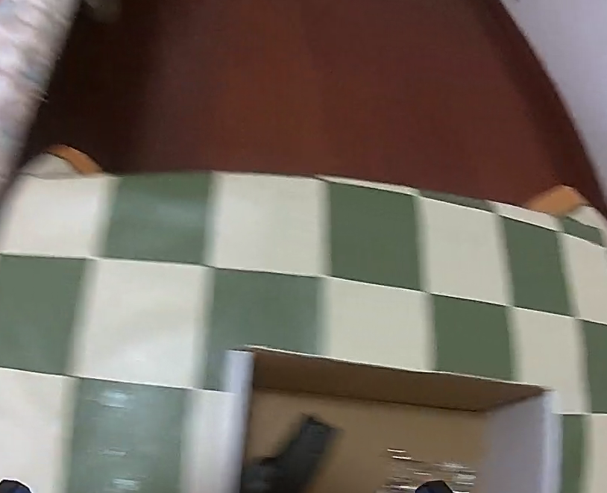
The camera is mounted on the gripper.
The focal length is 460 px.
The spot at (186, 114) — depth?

92.9 centimeters

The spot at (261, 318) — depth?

28.4 centimeters

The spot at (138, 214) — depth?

30.2 centimeters

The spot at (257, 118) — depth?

96.1 centimeters

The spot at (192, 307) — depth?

27.8 centimeters

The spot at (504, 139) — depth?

113.0 centimeters

